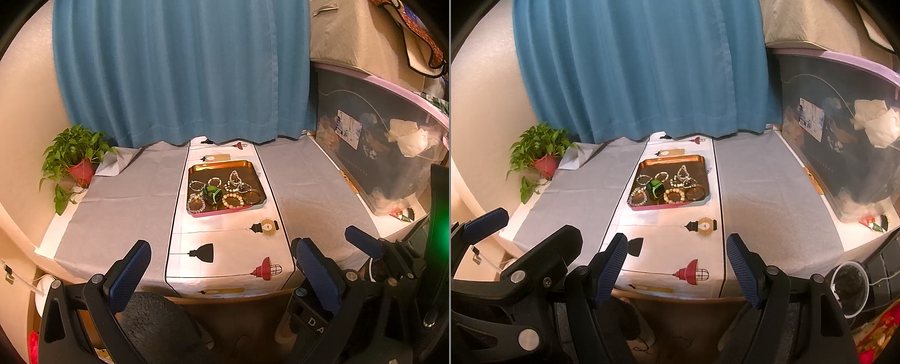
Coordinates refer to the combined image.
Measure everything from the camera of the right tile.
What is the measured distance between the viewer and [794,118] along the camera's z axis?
1.785 ft

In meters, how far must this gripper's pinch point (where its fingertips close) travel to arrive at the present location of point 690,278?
0.267

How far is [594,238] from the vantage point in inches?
17.92

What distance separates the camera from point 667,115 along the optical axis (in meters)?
0.728

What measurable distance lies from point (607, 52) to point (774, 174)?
86.8 centimetres

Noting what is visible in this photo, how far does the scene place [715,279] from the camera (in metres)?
0.329

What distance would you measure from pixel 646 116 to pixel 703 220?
23.97 inches

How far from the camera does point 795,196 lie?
43.6cm

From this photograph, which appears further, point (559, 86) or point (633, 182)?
point (559, 86)

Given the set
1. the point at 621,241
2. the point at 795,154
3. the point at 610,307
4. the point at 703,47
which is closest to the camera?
the point at 621,241

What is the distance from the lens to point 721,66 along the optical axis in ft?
1.733

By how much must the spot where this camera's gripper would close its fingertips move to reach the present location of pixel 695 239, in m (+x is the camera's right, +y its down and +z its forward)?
(0.045, 0.085, 0.279)

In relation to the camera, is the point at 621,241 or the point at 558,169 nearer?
the point at 621,241

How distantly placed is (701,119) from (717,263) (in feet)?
1.977

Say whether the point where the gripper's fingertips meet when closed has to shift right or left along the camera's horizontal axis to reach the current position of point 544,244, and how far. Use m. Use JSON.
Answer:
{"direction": "left", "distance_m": 0.063}

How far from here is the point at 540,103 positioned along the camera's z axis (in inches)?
26.91

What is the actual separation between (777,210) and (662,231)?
321mm

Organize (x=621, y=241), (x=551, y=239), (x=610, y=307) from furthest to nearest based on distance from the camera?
(x=610, y=307) > (x=621, y=241) > (x=551, y=239)

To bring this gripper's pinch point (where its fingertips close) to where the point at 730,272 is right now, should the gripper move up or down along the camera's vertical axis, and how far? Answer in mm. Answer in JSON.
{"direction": "down", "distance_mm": 142}

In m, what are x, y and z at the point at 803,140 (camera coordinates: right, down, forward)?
(0.487, -0.186, 0.507)

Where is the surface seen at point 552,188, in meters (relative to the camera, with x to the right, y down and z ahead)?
(-0.621, -0.006, 0.709)

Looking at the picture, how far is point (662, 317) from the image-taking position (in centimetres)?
70.9

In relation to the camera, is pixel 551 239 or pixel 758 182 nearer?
pixel 551 239

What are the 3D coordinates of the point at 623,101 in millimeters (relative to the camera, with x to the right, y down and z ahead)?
(-252, -421, 720)

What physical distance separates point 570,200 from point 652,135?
0.536 m

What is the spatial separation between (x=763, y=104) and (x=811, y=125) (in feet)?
0.842

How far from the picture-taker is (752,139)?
0.731 metres
